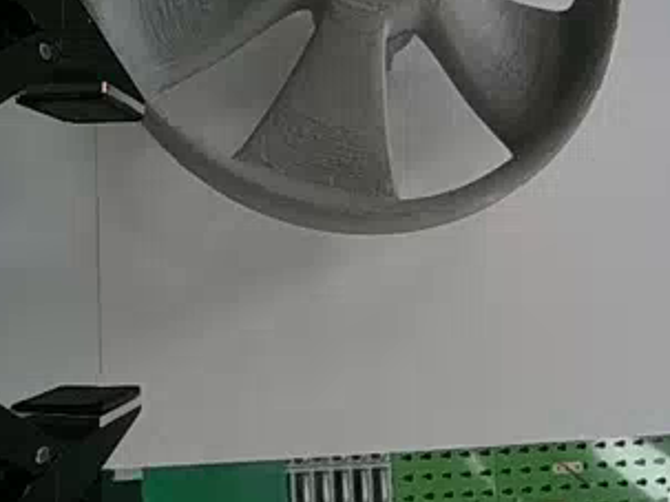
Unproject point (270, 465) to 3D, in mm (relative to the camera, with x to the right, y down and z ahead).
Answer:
(-110, 370, 823)

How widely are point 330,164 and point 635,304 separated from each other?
0.250 m

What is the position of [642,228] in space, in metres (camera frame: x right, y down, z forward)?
(0.226, -0.016, 0.339)

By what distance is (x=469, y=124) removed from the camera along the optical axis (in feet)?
1.137

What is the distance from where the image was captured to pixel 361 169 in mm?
254

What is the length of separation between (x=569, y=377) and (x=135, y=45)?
341 mm

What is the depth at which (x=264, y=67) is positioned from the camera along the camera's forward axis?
0.354m

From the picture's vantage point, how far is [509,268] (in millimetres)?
339

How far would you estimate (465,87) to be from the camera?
0.887 ft

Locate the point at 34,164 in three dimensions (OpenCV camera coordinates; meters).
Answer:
(-0.218, -0.063, 0.354)

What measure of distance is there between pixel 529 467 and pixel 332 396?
1.033 metres

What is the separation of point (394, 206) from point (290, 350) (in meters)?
0.148

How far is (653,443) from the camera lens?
112.8 cm

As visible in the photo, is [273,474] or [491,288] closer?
[491,288]

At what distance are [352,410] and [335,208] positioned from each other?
6.66 inches

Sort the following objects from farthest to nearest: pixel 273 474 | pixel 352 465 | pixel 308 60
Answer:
pixel 352 465, pixel 273 474, pixel 308 60

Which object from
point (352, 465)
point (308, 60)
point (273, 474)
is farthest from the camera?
point (352, 465)

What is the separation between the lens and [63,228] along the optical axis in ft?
1.149

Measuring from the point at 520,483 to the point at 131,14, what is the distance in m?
1.263

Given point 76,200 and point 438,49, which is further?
point 76,200

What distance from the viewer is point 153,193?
347 millimetres

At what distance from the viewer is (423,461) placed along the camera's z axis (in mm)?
1153
